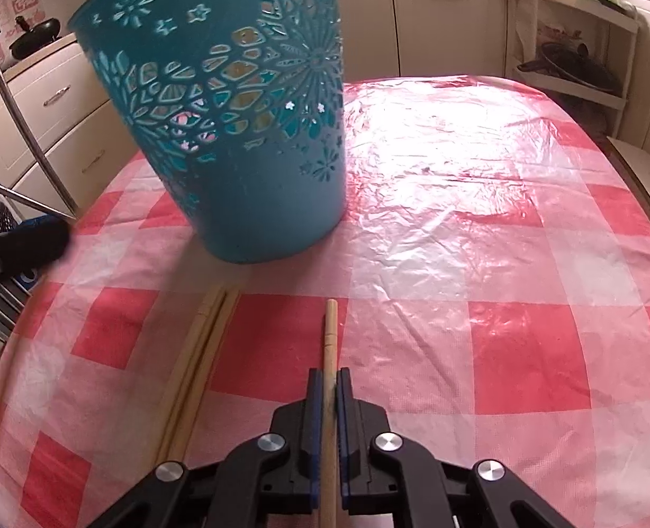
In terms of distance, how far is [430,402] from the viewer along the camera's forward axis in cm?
11.4

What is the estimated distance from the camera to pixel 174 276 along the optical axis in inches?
7.27

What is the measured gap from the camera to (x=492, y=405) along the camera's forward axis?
0.107 meters

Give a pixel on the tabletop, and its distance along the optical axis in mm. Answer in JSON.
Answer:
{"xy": [515, 242], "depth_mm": 160}

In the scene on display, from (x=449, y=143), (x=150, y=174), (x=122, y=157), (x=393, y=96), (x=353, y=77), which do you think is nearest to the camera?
(x=449, y=143)

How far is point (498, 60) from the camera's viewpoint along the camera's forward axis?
82.8cm

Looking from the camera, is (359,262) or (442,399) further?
(359,262)

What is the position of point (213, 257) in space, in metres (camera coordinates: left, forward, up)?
(0.068, 0.191, 0.005)

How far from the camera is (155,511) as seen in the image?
45 mm

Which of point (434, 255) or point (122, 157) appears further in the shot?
point (122, 157)

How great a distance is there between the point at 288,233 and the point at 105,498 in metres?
0.167

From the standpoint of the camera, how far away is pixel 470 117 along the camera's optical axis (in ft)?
0.861

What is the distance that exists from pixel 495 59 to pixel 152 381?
4.007ft

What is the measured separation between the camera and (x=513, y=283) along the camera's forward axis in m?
0.143

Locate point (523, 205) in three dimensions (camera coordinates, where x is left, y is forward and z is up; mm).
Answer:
(-126, 178, 41)

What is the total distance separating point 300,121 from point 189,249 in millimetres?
116

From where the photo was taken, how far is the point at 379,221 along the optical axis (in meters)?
0.187

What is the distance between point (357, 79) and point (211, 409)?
1.187 metres
